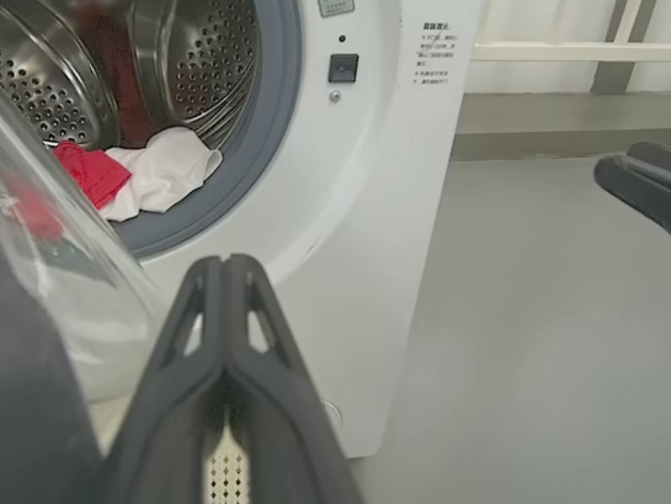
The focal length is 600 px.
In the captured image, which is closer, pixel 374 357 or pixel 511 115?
pixel 374 357

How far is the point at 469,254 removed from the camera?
3.721ft

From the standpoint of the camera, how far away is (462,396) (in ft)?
2.75

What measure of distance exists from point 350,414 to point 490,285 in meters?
0.49

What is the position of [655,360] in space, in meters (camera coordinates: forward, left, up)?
(0.945, -0.458, -0.155)

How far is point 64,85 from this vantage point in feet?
2.37

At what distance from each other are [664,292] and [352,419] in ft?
2.30

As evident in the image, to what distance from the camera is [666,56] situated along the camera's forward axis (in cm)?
167.5

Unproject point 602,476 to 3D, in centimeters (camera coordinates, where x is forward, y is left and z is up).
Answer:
(75.9, -30.7, -26.0)

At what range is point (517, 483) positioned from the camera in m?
0.73

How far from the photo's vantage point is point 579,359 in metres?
0.93

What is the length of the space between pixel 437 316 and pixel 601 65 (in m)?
1.18

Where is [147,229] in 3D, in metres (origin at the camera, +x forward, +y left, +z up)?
(0.480, 0.155, 0.017)

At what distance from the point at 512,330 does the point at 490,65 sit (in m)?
0.93

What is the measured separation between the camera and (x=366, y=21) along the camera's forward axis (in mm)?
431

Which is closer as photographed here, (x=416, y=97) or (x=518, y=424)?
(x=416, y=97)

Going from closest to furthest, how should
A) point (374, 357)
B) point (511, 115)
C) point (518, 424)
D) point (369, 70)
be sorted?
point (369, 70) → point (374, 357) → point (518, 424) → point (511, 115)

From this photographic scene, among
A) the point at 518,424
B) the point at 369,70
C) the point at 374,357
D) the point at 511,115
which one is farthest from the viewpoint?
the point at 511,115

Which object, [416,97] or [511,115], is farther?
[511,115]

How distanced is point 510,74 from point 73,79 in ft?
4.29

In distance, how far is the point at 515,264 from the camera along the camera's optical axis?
1.12 metres

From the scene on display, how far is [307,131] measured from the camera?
46.7 centimetres

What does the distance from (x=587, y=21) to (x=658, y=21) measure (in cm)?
21.5
